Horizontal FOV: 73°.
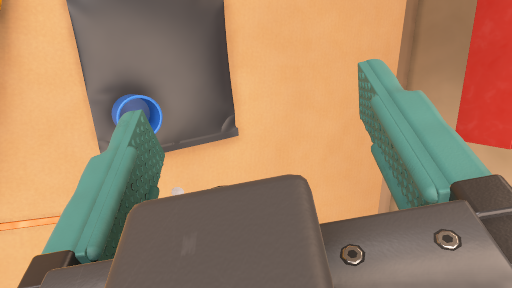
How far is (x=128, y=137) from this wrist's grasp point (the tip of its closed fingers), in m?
0.055

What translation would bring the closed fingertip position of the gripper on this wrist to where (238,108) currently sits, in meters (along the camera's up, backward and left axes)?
(0.055, -0.521, 0.033)

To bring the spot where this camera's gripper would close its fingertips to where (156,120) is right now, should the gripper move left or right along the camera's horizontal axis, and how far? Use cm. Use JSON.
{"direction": "left", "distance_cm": 15.8}

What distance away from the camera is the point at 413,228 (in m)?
0.068

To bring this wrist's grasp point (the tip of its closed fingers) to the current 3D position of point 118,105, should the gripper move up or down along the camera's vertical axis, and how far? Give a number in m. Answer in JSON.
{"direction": "up", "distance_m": 0.043}

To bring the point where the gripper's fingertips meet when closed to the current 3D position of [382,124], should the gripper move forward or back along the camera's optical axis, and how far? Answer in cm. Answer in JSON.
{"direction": "back", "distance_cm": 4.4}

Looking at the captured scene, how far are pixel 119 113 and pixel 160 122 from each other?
62mm

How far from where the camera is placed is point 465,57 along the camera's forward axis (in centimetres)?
175.9

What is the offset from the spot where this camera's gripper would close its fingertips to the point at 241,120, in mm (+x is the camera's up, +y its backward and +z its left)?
(32, -529, 28)

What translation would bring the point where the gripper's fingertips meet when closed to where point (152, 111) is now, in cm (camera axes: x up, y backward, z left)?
(3.9, -40.9, 16.9)

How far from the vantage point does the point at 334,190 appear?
86.1cm

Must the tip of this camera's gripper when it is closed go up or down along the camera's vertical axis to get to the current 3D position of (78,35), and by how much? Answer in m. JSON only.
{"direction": "up", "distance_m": 0.145}

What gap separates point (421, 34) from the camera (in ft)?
6.427

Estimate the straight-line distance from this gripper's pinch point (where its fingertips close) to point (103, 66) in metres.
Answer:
0.452

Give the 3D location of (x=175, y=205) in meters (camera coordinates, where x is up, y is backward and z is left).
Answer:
(-0.010, -0.056, 0.013)

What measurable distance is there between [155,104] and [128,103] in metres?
0.062

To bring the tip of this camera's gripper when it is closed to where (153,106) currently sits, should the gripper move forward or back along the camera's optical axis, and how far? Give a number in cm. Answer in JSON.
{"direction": "forward", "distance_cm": 39.0}

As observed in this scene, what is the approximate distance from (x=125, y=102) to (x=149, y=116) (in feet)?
0.257

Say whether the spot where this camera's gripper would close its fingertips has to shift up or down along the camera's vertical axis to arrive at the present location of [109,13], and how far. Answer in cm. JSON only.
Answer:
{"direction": "up", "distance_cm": 18.1}

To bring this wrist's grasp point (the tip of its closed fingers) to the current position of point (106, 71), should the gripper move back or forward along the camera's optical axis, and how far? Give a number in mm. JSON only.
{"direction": "forward", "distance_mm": 377}
